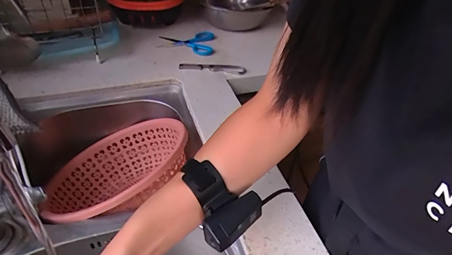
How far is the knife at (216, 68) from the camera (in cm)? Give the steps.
Opposite edges: (178, 64), (246, 70)
Actual size across the view ≈ 16.8 cm
Size in pixels = √((246 - 178)² + (70 - 64)²) = 68 px
Focal length ≈ 320 px
Depth = focal length · actual size / size in pixels = 320 · 16.8 / 68 = 79.1 cm
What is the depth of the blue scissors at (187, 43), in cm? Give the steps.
Opposite edges: (159, 37), (215, 37)
Actual size across the view ≈ 15.6 cm
Size in pixels = 215 - 159 = 56 px
Depth = focal length · actual size / size in pixels = 320 · 15.6 / 56 = 89.1 cm
